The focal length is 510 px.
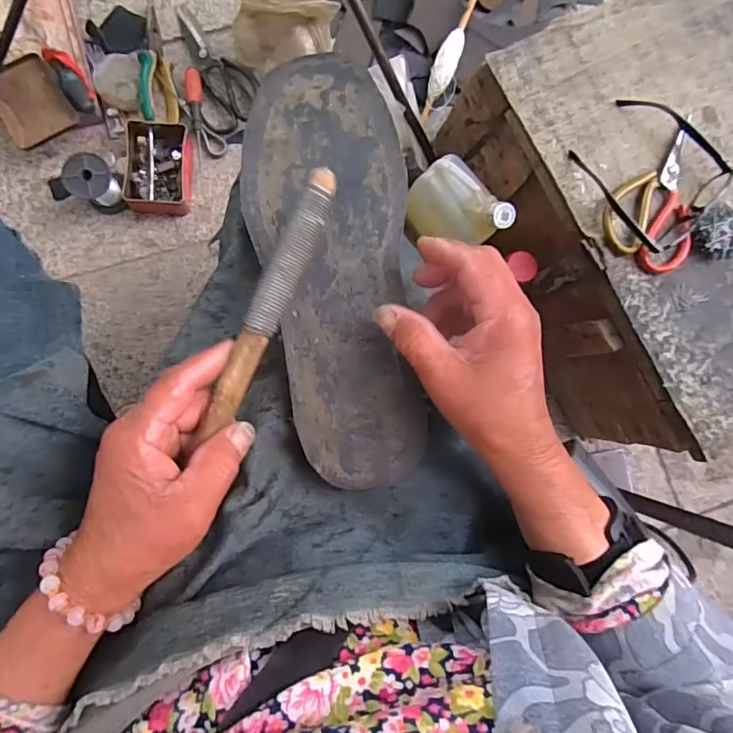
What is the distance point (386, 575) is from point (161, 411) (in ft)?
0.460

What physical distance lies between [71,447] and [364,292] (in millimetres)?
200

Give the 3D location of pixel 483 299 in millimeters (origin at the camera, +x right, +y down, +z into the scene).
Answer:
(62, -37, 275)

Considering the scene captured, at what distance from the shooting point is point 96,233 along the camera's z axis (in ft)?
2.231

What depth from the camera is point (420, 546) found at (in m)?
0.319

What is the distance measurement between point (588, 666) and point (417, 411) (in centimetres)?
15.5

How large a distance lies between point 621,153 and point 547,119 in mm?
89

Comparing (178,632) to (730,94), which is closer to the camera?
(178,632)

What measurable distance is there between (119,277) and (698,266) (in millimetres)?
715

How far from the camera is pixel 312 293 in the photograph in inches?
12.89

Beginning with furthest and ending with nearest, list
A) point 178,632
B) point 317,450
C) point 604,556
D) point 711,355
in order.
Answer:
point 711,355, point 317,450, point 604,556, point 178,632

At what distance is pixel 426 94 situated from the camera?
0.731 m

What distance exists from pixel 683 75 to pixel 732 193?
0.143 metres

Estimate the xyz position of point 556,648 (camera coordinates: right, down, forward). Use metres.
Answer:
(0.076, 0.113, 0.223)

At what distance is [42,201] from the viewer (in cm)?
66.4

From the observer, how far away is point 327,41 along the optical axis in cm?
65.9

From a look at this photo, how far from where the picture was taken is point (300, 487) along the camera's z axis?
335 millimetres

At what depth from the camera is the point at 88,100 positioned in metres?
0.618

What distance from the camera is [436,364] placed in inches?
11.12

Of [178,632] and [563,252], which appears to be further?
[563,252]

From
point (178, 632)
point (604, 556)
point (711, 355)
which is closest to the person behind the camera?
point (178, 632)

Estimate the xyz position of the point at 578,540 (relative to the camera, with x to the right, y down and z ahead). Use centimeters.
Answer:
(10.8, 8.8, 28.0)

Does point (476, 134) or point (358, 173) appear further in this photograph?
point (476, 134)
